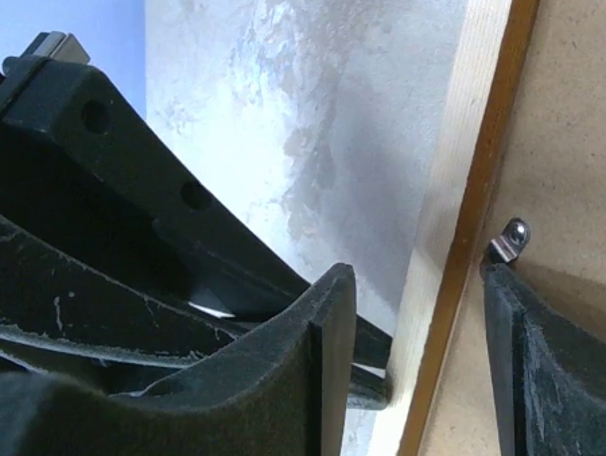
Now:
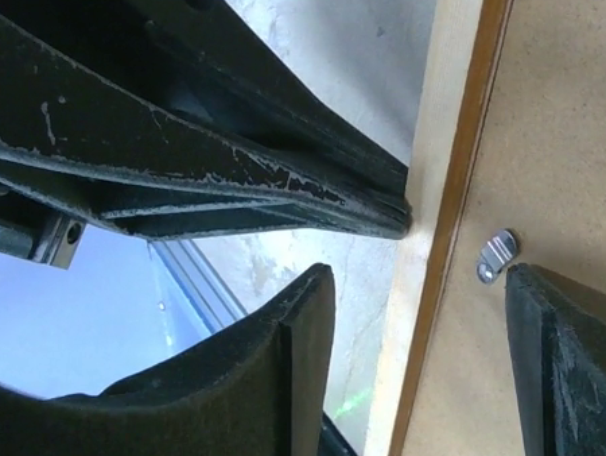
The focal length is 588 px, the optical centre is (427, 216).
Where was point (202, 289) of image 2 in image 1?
out of view
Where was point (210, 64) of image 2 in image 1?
moved
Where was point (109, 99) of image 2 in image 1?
moved
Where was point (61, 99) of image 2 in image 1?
moved
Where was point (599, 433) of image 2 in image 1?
on the gripper
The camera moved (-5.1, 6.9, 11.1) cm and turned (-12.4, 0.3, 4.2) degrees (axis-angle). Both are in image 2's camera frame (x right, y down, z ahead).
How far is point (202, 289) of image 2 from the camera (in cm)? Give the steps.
Match in image 1: out of view, so can't triangulate
Depth ≈ 45.3 cm
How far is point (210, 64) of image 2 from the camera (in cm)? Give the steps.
Match in image 1: it moved, so can't triangulate
Depth ≈ 12.3 cm
